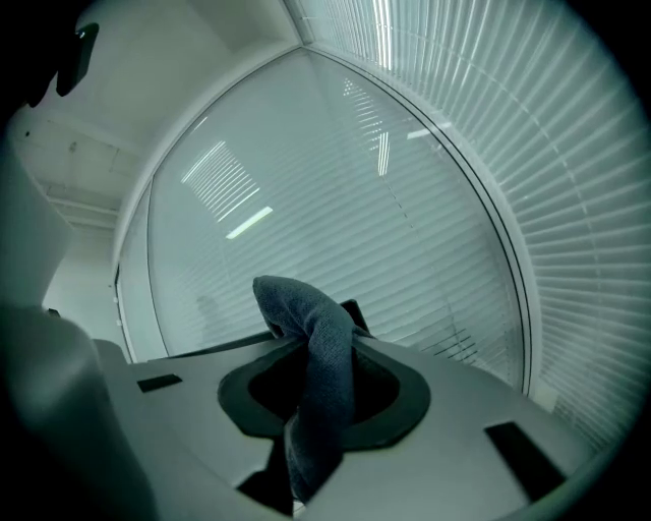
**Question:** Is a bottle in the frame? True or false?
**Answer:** False

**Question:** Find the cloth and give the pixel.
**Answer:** (318, 357)

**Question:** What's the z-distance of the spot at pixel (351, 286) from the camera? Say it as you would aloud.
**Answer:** Thirty centimetres

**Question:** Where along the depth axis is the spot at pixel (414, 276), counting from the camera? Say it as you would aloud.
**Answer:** Twenty-seven centimetres

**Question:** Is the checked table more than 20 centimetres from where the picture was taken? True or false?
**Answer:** Not in frame

